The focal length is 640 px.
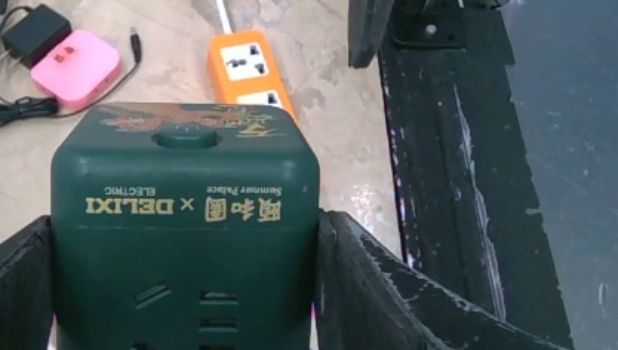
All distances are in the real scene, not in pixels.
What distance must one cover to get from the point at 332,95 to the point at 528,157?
169 mm

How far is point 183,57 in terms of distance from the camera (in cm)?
54.9

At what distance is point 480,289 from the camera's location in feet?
1.616

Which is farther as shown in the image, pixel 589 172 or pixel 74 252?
pixel 589 172

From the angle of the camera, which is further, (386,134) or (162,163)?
(386,134)

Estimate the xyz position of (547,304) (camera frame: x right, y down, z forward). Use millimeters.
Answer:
(170, 92, 494)

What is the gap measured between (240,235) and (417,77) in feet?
1.544

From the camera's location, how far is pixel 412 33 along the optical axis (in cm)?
59.4

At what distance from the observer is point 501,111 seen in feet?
1.869

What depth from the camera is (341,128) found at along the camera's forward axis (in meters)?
0.544

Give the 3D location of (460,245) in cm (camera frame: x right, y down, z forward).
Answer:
(11.3, 5.2, 50.9)

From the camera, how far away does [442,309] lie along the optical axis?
9.4cm

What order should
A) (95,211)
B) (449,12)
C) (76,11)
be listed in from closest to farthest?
(95,211) < (76,11) < (449,12)

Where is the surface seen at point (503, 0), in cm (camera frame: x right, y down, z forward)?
(18.7, -17.0, 63.2)

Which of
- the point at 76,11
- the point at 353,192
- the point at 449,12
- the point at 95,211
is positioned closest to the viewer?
the point at 95,211

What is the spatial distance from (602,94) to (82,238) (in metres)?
0.569

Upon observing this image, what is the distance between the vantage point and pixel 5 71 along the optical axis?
1.661ft

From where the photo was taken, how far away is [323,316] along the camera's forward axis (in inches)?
4.99

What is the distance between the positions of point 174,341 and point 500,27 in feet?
1.814

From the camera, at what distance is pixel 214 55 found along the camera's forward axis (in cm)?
51.8

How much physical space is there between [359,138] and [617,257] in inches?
8.41

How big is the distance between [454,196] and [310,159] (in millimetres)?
411

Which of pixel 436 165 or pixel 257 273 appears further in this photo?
pixel 436 165
